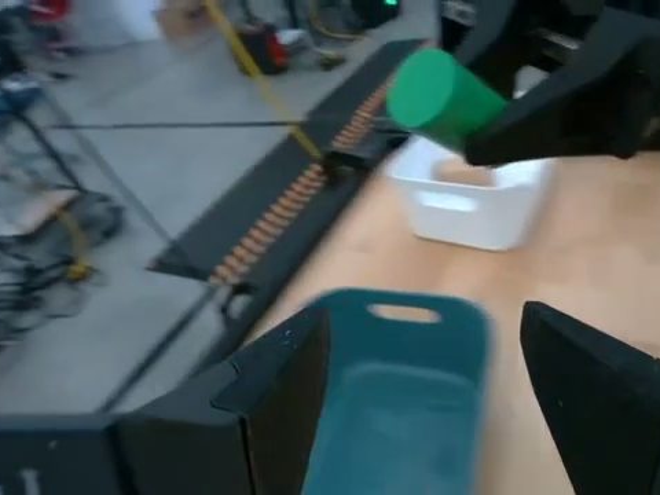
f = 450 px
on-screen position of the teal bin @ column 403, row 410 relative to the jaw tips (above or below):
below
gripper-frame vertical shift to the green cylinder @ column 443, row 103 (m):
up 0.051
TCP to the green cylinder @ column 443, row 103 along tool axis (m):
0.064
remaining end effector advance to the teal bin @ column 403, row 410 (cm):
17.5
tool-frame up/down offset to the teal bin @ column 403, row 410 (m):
down 0.169
